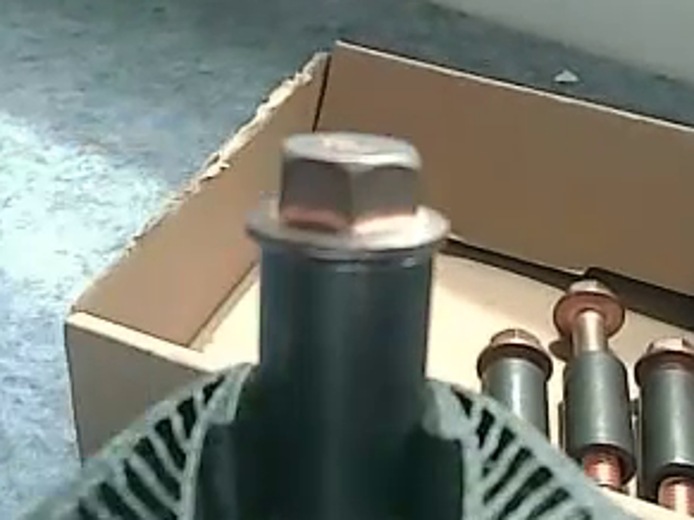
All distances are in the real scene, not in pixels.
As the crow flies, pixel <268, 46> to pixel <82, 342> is 9.7 inches.
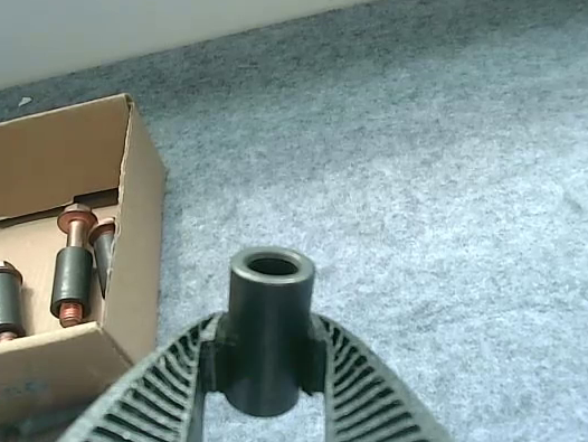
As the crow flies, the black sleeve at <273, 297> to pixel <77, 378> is 5.2 inches.
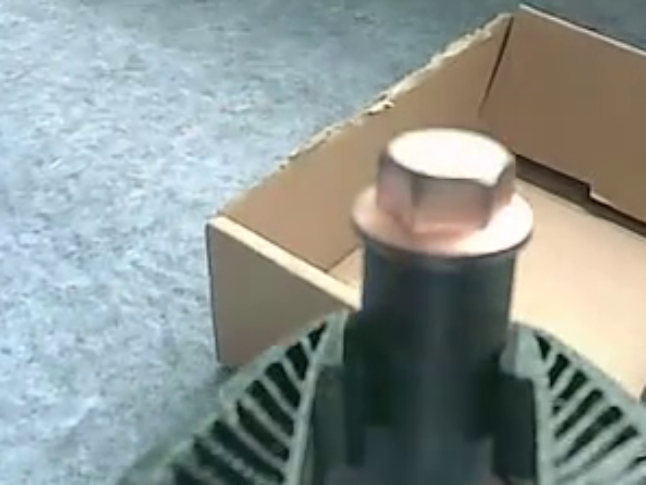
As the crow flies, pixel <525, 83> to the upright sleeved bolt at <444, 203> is 9.6 inches.
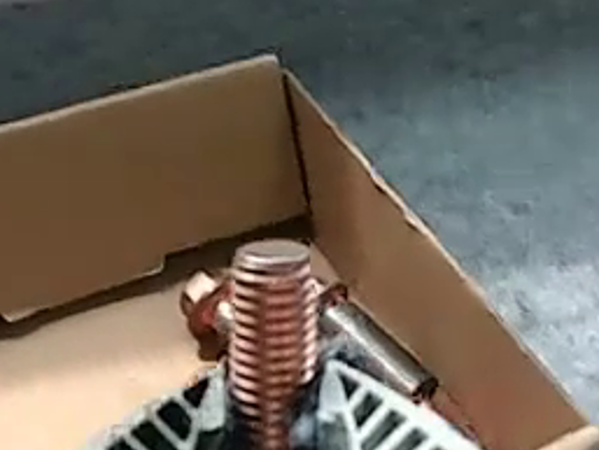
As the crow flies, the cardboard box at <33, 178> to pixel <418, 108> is 6.6 inches.
